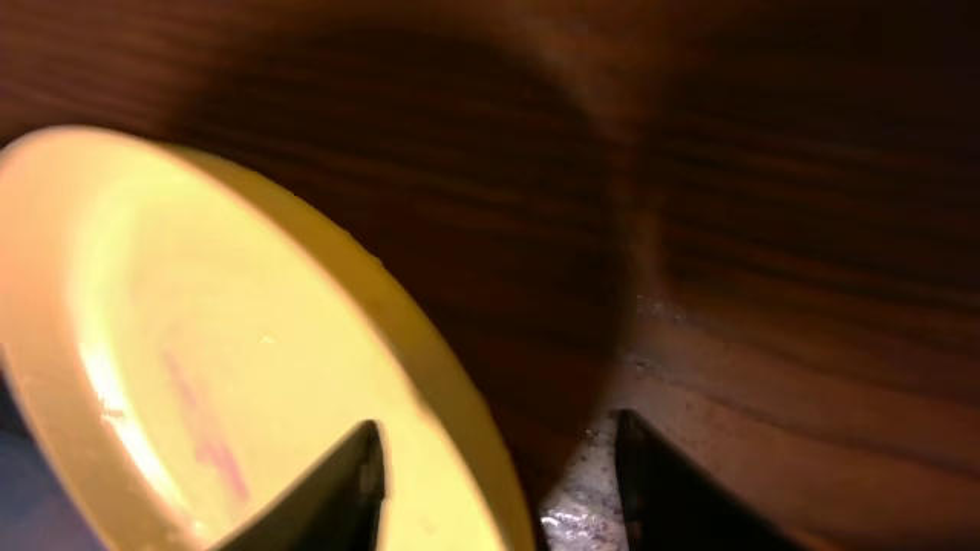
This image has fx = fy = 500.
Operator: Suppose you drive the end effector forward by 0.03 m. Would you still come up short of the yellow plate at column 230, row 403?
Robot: Yes.
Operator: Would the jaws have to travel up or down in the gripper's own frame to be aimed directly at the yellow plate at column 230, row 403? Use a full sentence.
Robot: In the gripper's frame, pointing straight at the yellow plate at column 230, row 403 requires the gripper to move down.
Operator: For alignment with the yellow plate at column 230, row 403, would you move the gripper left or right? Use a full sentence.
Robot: The side of the gripper that the yellow plate at column 230, row 403 is on is the left.
